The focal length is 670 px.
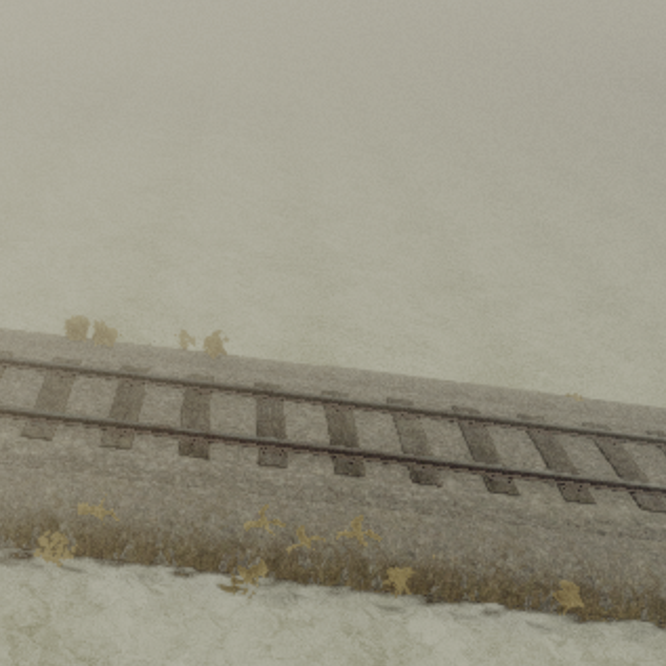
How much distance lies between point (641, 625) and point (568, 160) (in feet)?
114

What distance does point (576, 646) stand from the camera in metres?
12.0

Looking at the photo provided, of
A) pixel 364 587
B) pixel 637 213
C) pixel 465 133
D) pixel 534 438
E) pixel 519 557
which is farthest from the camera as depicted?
pixel 465 133

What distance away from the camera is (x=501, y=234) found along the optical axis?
29.3 meters

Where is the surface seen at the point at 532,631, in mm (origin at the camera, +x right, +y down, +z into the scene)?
(3133, 4854, 11805)

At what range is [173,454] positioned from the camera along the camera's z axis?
11693 mm

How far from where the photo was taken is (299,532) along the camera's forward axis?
11.0 metres

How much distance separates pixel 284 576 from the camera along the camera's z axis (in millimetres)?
10948

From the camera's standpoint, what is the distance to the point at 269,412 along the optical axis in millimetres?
13297

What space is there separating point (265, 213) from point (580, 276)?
12.0 meters

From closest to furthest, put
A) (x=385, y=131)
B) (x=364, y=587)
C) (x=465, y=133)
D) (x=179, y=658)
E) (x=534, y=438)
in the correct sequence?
(x=179, y=658) < (x=364, y=587) < (x=534, y=438) < (x=385, y=131) < (x=465, y=133)

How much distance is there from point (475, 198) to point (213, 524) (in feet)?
82.5

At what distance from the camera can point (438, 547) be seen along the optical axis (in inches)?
461

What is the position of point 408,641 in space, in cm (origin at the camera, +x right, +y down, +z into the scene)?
(112, 492, 1121)

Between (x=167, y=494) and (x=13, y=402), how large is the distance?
3557mm

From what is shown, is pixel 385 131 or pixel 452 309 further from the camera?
pixel 385 131

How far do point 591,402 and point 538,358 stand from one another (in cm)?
387

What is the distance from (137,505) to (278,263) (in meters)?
13.0

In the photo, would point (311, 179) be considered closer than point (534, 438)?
No

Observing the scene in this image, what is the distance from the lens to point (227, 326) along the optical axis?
60.3 feet
